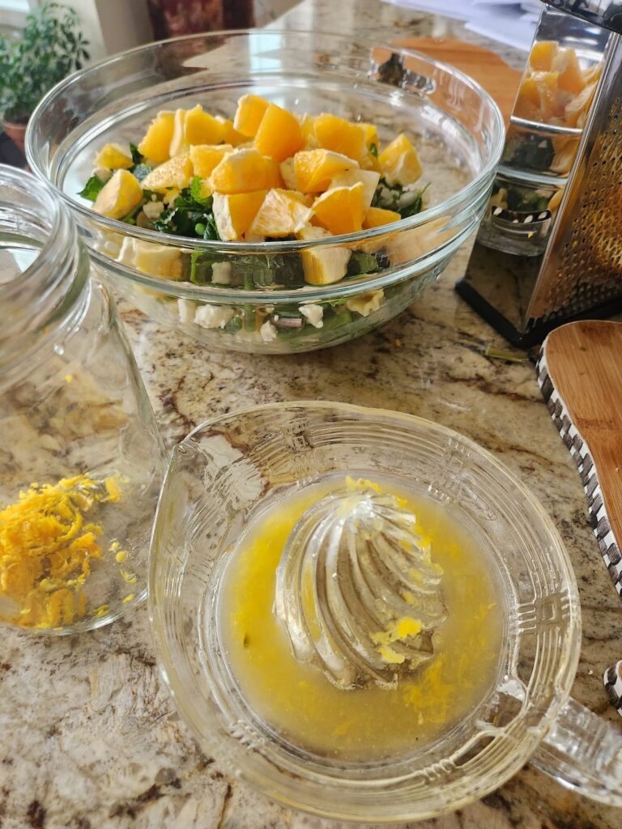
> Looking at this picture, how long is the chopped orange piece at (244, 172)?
0.032 m.
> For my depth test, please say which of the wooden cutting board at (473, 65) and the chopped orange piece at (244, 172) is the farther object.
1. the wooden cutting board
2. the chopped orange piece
1
